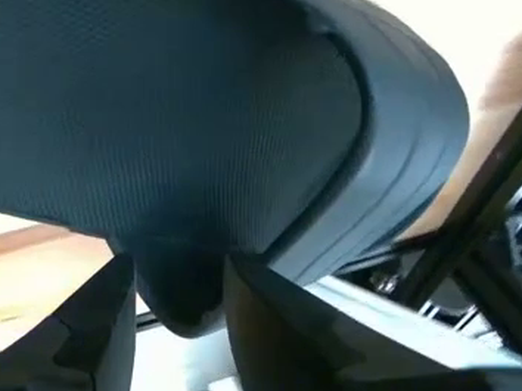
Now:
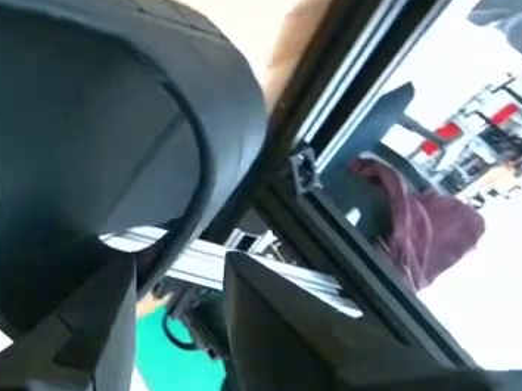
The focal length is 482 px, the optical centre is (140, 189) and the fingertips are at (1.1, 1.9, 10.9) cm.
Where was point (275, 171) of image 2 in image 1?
[484, 235]
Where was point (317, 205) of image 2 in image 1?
out of view
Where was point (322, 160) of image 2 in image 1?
out of view
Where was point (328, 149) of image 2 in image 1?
out of view
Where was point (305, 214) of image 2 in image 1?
[521, 289]
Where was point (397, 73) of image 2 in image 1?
out of view
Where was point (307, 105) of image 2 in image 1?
out of view
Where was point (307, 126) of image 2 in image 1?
out of view
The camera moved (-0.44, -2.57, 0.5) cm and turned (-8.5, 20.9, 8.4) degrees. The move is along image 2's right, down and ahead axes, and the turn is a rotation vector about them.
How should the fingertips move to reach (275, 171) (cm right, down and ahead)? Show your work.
Same point in image 1: (484, 235)
Lens distortion: small
With the camera's turn undone = (484, 235) rotated by (8.5, -20.9, -8.4) degrees = (264, 130)
Parallax in y = 130 - 171 = -41 px
Pixels from centre = 130 - 189 = -59 px
Depth = (focal length * move down - pixels from centre * move ahead) / parallax = (482 * (-2.57) - (-59) * 0.5) / (-41) = (-1238.74 - (-29.5)) / (-41) = -1209.24 / (-41) = 29.5 cm
Right of the camera = (x - centre x) * depth / focal length = (275 - 140) * 29.5 / 482 = 8.3 cm
Down from the camera = (y - centre y) * depth / focal length = (171 - 189) * 29.5 / 482 = -1.1 cm
From the fingertips = (right, down, depth) - fingertips = (8.3, -1.1, 29.5) - (1.1, 1.9, 10.9) = (7.2, -3.0, 18.6) cm
Between the fingers? no
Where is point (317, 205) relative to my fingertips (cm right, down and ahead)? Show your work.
Same point in image 1: out of view, so can't triangulate
Depth ≈ 29.5 cm
Right of the camera = (x - centre x) * depth / focal length = (317 - 140) * 29.5 / 482 = 10.8 cm
Down from the camera = (y - centre y) * depth / focal length = (205 - 189) * 29.5 / 482 = 1.0 cm
From the fingertips = (right, down, depth) - fingertips = (10.8, 1.0, 29.5) - (1.1, 1.9, 10.9) = (9.7, -0.9, 18.6) cm
Between the fingers? no
